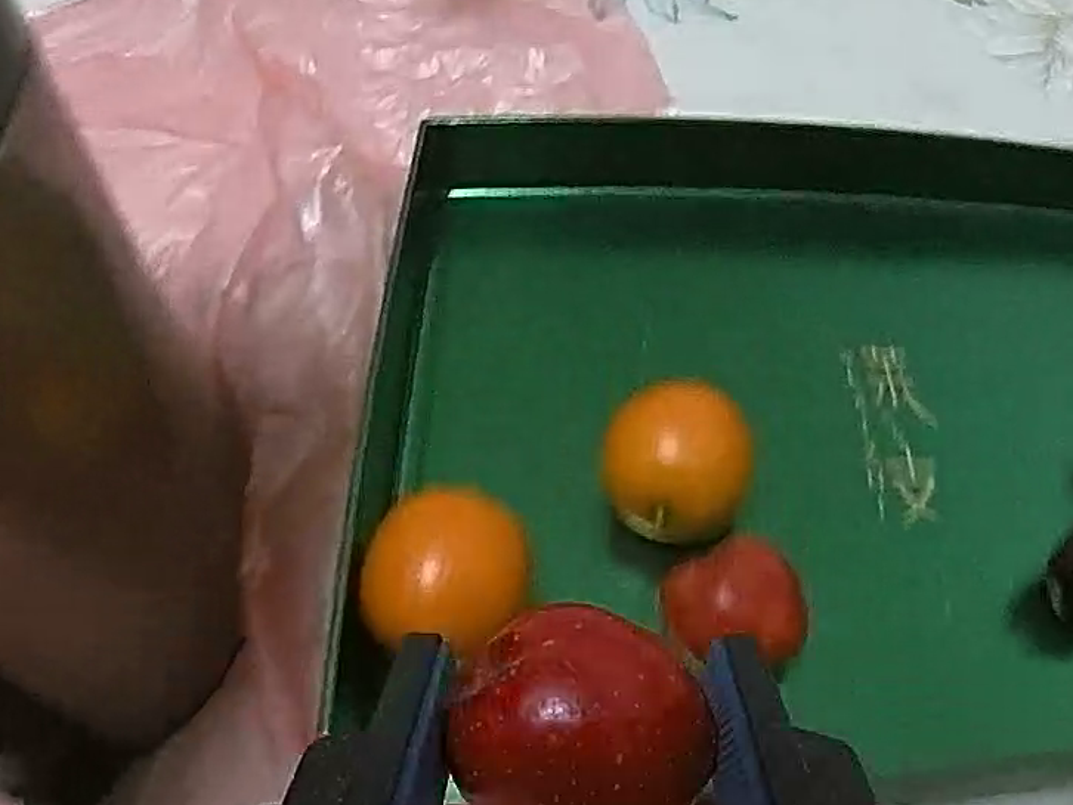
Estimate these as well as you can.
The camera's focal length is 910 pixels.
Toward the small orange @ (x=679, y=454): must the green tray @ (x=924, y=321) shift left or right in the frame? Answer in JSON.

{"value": "left"}

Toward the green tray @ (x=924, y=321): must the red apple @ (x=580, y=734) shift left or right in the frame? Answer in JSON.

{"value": "right"}

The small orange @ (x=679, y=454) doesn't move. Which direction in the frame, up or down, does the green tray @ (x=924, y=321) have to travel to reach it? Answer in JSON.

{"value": "down"}

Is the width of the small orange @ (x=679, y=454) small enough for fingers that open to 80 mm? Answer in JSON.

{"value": true}

